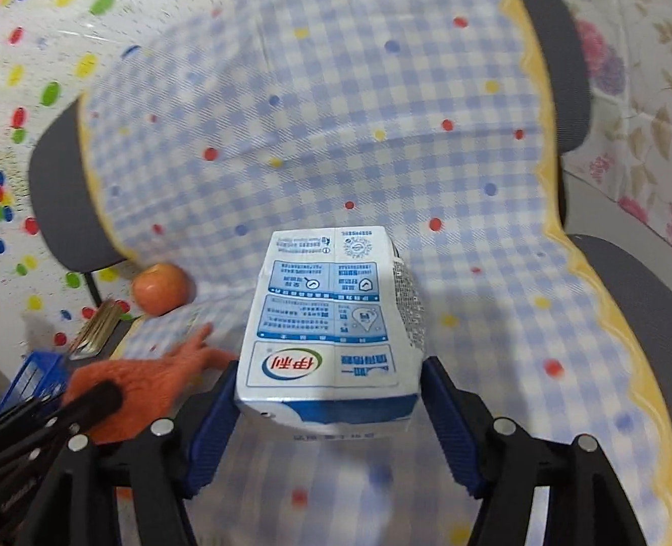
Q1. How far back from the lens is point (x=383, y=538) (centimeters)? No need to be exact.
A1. Approx. 12 centimeters.

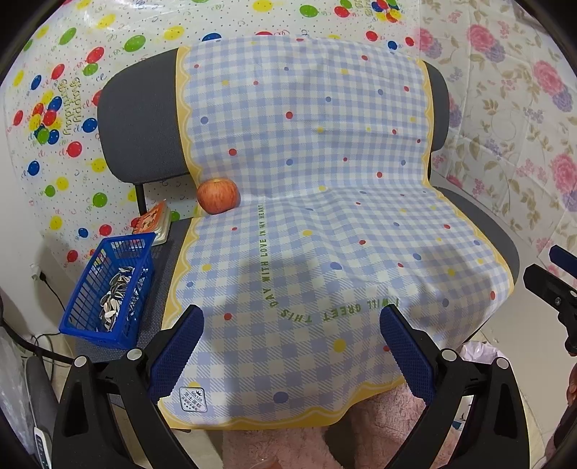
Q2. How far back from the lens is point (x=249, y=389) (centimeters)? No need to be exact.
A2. Approx. 18 centimeters.

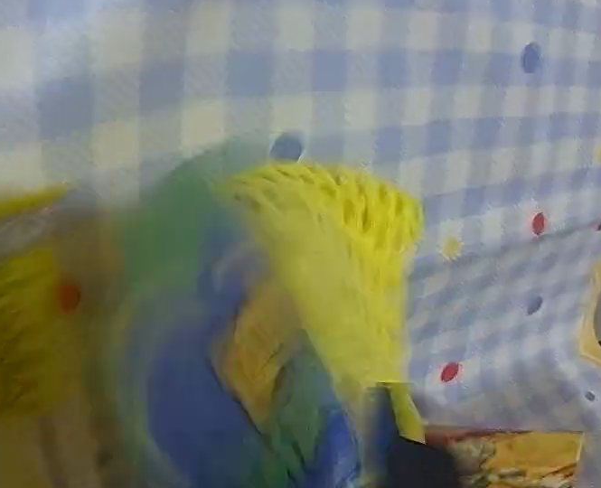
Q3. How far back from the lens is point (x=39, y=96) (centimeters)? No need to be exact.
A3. Approx. 13 centimeters.

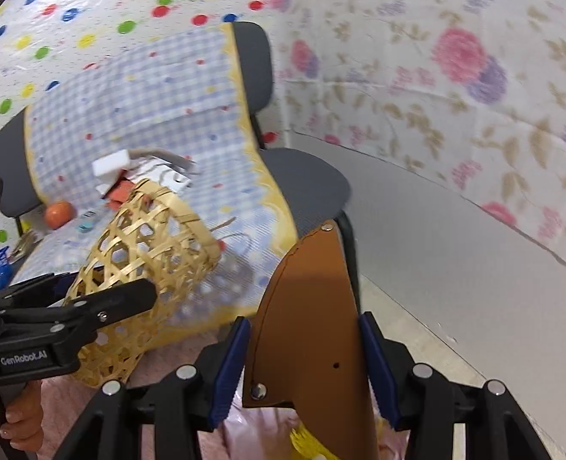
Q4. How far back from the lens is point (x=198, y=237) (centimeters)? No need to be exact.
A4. Approx. 16 centimeters.

